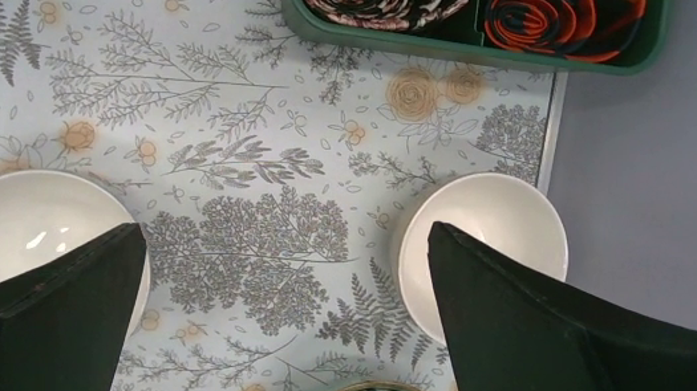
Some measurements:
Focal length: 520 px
Carrying the white bowl @ column 25, row 218 to the floral cloth @ column 542, row 12 means a horizontal move to the right in the frame.
Considering only the image's vertical axis, the way the white bowl @ column 25, row 218 lies from the floral cloth @ column 542, row 12 is down.
